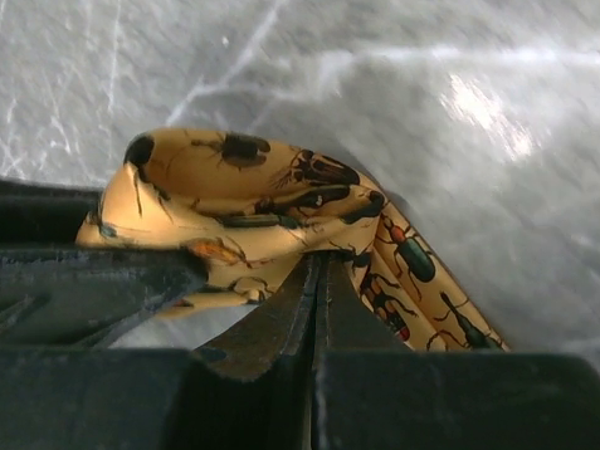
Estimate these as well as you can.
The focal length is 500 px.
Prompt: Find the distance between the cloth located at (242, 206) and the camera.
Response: 123 millimeters

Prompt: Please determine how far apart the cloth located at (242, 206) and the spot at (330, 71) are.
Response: 52 millimeters

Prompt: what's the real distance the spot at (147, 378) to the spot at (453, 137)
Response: 109 millimeters

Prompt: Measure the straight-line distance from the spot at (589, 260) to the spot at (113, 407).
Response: 111 millimeters

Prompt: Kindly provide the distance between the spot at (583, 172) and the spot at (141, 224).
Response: 100 millimeters

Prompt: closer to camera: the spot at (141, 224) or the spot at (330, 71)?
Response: The spot at (141, 224)

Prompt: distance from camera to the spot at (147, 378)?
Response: 34 millimeters

